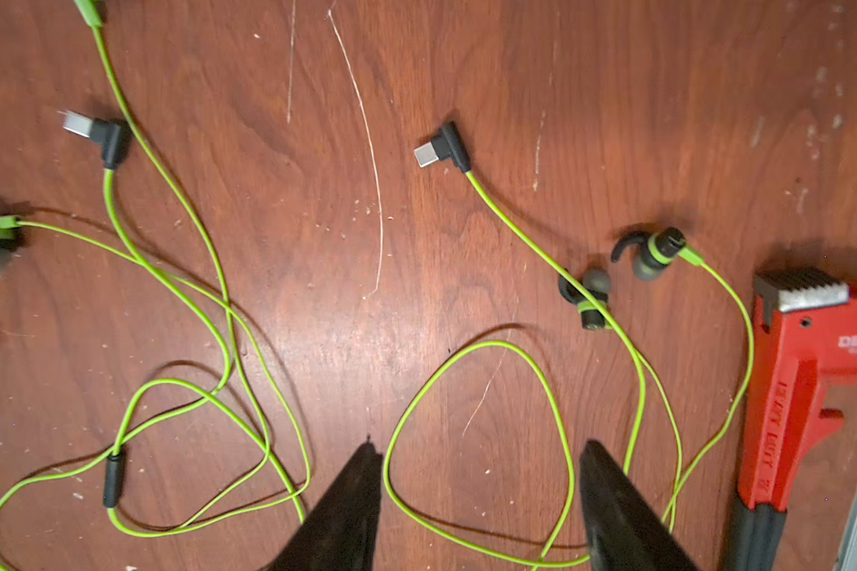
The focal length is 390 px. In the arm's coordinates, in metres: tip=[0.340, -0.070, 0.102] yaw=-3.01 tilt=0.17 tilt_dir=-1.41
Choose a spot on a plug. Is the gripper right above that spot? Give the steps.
Plug: pixel (445, 146)
Spot straight below the gripper: (486, 295)
Gap right in the picture ≈ -0.018 m
Gap up in the picture ≈ 0.065 m
Picture right, in the arm's axes = (cos(yaw), sin(yaw)) = (cos(-3.01), sin(-3.01)) = (-0.991, -0.131)
Picture up, in the arm's axes = (-sin(yaw), cos(yaw)) = (0.131, -0.991)
Move = gap right × picture right + gap up × picture up = -0.018 × (-0.991, -0.131) + 0.065 × (0.131, -0.991) = (0.026, -0.062) m
Target = tip + move = (0.340, -0.070) + (0.026, -0.062) = (0.366, -0.132) m
Distance to move = √(0.026² + (-0.062)²) = 0.067 m
Lined up (within 0.02 m)? 0.067 ≥ 0.02, so no
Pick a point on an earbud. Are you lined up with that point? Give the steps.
Earbud: pixel (597, 280)
Spot straight below the gripper: (486, 295)
Gap right in the picture ≈ 0.050 m
Gap up in the picture ≈ 0.011 m
Picture right, in the arm's axes = (cos(yaw), sin(yaw)) = (cos(-3.01), sin(-3.01)) = (-0.991, -0.131)
Picture up, in the arm's axes = (-sin(yaw), cos(yaw)) = (0.131, -0.991)
Move = gap right × picture right + gap up × picture up = 0.050 × (-0.991, -0.131) + 0.011 × (0.131, -0.991) = (-0.048, -0.017) m
Target = tip + move = (0.340, -0.070) + (-0.048, -0.017) = (0.292, -0.087) m
Distance to move = √((-0.048)² + (-0.017)²) = 0.051 m
Lined up (within 0.02 m)? 0.051 ≥ 0.02, so no
